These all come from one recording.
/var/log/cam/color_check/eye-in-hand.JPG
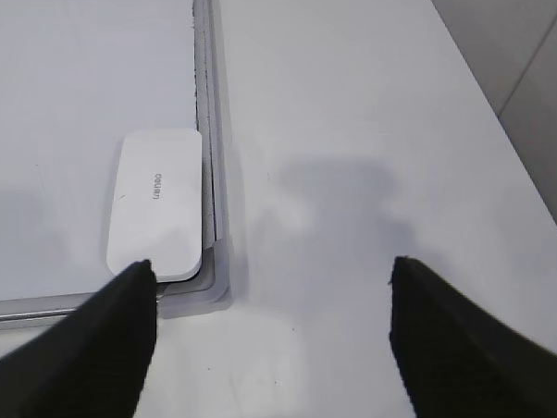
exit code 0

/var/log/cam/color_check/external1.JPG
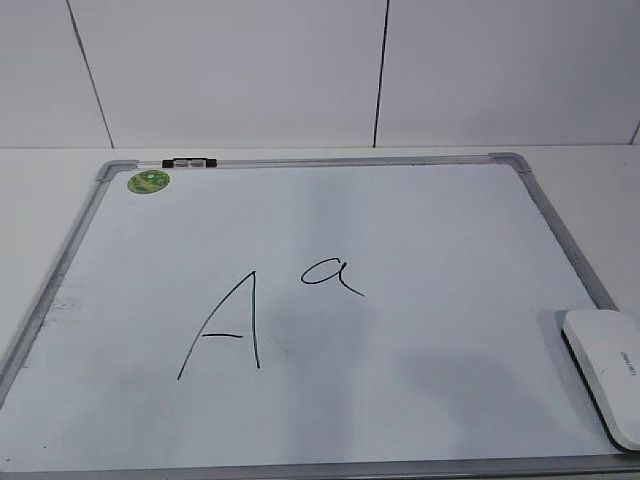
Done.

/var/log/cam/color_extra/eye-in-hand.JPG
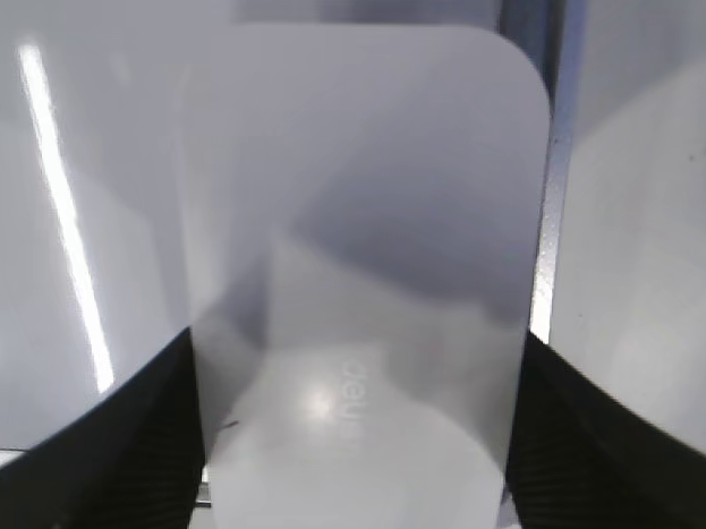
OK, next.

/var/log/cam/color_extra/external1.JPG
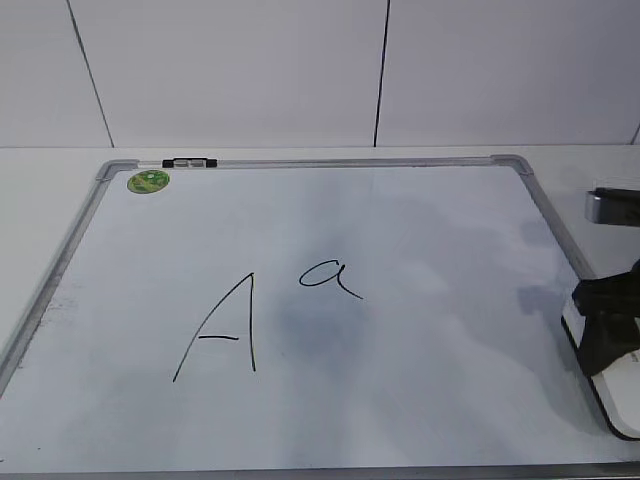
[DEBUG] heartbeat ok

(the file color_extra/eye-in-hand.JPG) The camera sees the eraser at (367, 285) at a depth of 3.9 in.
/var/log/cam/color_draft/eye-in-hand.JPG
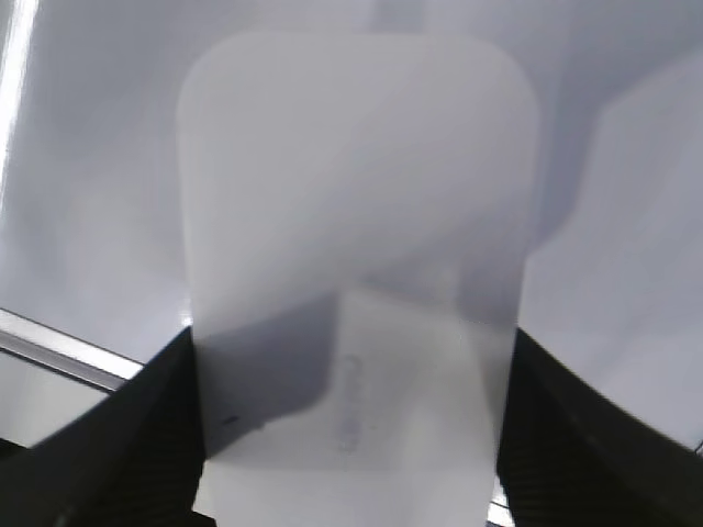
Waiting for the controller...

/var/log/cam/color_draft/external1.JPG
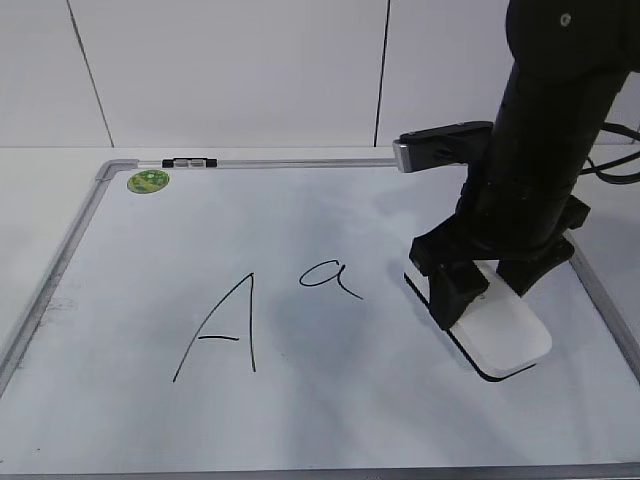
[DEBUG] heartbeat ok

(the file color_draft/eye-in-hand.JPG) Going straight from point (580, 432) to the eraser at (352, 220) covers 1.9 in.
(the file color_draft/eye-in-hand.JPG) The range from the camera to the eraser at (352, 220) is 3.7 in.
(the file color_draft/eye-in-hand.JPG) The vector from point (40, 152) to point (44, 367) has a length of 3.5 in.
